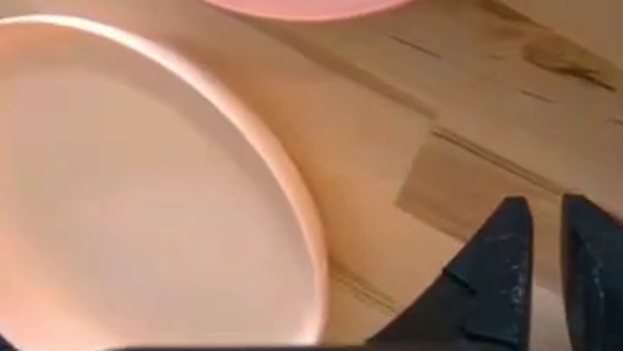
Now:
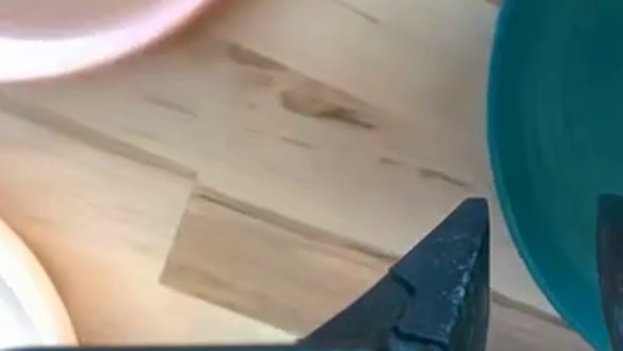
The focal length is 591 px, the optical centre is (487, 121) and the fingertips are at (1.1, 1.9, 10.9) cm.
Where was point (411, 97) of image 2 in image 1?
out of view
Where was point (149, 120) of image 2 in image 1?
[403, 61]
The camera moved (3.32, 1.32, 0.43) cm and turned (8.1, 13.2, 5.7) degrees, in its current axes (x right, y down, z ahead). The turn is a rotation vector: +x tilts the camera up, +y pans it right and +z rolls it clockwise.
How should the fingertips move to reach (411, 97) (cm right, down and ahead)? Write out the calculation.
In image 1: out of view, so can't triangulate
Depth ≈ 18.9 cm
Right of the camera = (x - centre x) × depth / focal length = (411 - 487) × 18.9 / 591 = -2.4 cm
Down from the camera = (y - centre y) × depth / focal length = (97 - 121) × 18.9 / 591 = -0.8 cm
Offset = (right, down, depth) - fingertips = (-2.4, -0.8, 18.9) - (1.1, 1.9, 10.9) = (-3.5, -2.7, 8.0) cm
Between the fingers? no
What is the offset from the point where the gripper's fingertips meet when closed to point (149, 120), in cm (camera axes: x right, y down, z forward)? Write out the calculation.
In image 1: (403, 61)
Lens distortion: small
With the camera's turn undone = (403, 61) rotated by (-8.1, -13.2, -5.7) degrees = (256, 160)
Disparity in x = 256 - 149 = 107 px
Pixels from centre = 256 - 487 = -231 px
Depth = (focal length × move right - pixels from centre × move ahead) / disparity = (591 × 3.32 - (-231) × 0.43) / 107 = (1962.12 - (-99.33)) / 107 = 2061.45 / 107 = 19.3 cm
Right of the camera = (x - centre x) × depth / focal length = (149 - 487) × 19.3 / 591 = -11.0 cm
Down from the camera = (y - centre y) × depth / focal length = (120 - 121) × 19.3 / 591 = 0.0 cm
Offset = (right, down, depth) - fingertips = (-11.0, 0.0, 19.3) - (1.1, 1.9, 10.9) = (-12.1, -1.9, 8.4) cm
Between the fingers? no
